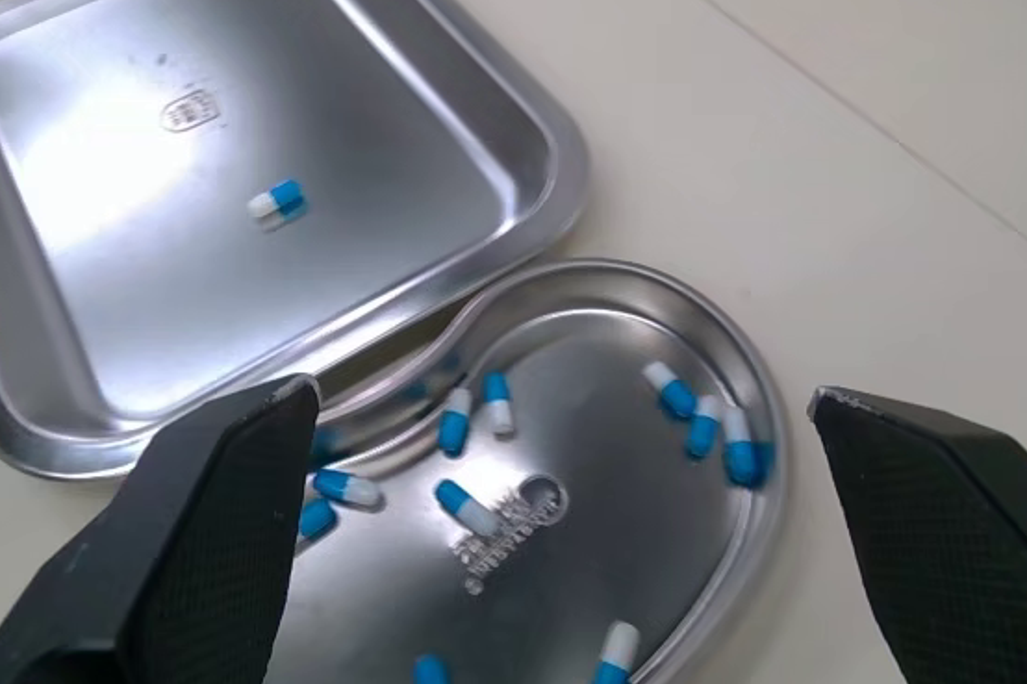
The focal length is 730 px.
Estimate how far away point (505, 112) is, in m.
0.262
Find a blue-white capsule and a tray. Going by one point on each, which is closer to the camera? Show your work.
Blue-white capsule: pixel (453, 423), depth ≈ 22.1 cm
Tray: pixel (136, 67), depth ≈ 31.0 cm
Depths: 22.1 < 31.0
Closer: blue-white capsule
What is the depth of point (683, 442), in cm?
21.9
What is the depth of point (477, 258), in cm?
22.9
